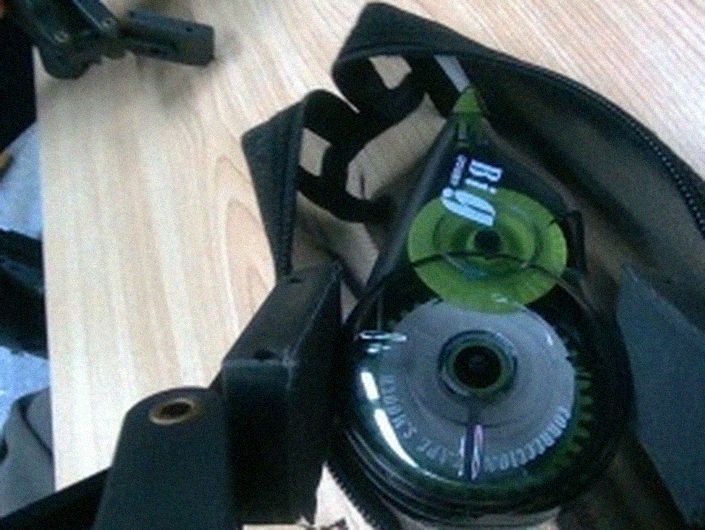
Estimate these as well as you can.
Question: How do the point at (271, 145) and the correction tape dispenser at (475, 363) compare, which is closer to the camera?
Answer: correction tape dispenser at (475, 363)

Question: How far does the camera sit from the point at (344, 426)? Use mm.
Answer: 87

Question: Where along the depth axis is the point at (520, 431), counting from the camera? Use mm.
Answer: 79

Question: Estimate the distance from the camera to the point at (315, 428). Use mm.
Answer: 83

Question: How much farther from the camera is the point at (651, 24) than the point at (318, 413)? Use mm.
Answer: 102

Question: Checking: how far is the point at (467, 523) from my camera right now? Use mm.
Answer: 77

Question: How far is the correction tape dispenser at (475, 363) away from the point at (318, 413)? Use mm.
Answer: 24

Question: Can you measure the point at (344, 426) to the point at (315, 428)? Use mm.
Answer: 6

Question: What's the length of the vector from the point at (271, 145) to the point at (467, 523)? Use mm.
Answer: 115

